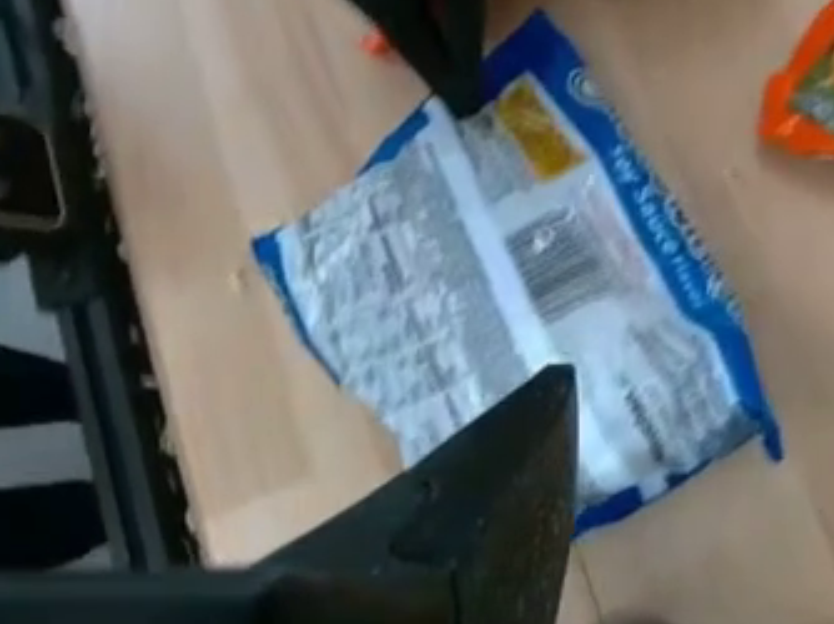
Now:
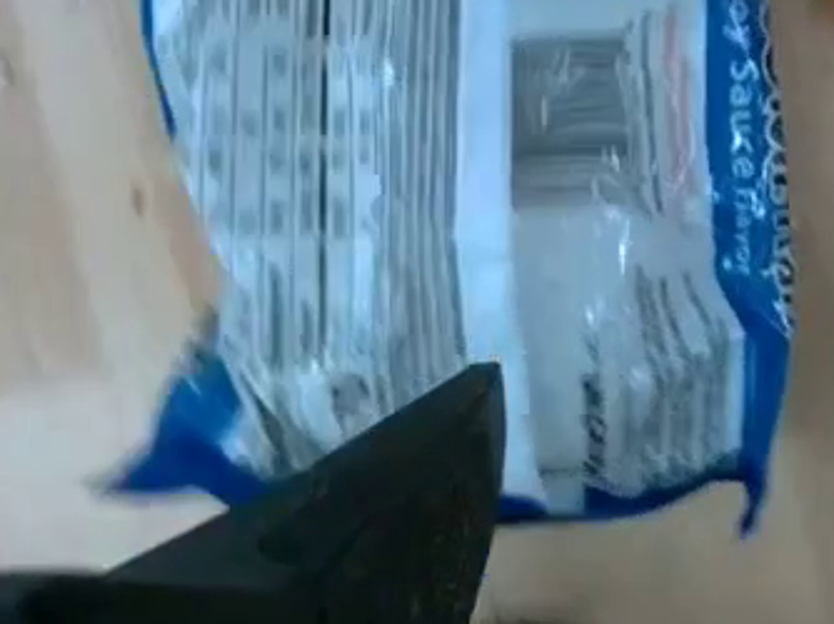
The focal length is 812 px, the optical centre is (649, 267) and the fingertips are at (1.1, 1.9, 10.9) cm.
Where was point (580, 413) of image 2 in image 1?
[632, 420]
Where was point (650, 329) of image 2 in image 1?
[653, 356]
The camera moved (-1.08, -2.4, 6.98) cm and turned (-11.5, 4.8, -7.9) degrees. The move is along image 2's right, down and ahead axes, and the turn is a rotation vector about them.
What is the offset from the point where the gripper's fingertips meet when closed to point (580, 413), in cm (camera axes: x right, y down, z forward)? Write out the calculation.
Match in image 1: (632, 420)
Lens distortion: small
With the camera's turn undone = (632, 420) rotated by (11.5, -4.8, 7.9) degrees = (555, 248)
Disparity in y = 248 - 413 = -165 px
Pixels from centre = 248 - 267 = -19 px
Depth = (focal length * move down - pixels from centre * move ahead) / disparity = (812 * (-2.4) - (-19) * 6.98) / (-165) = (-1948.8 - (-132.62)) / (-165) = -1816.18 / (-165) = 11.0 cm
Right of the camera = (x - centre x) * depth / focal length = (580 - 649) * 11.0 / 812 = -0.9 cm
Down from the camera = (y - centre y) * depth / focal length = (413 - 267) * 11.0 / 812 = 2.0 cm
From the fingertips = (right, down, depth) - fingertips = (-0.9, 2.0, 11.0) - (1.1, 1.9, 10.9) = (-2.0, 0.1, 0.1) cm
Between the fingers? yes
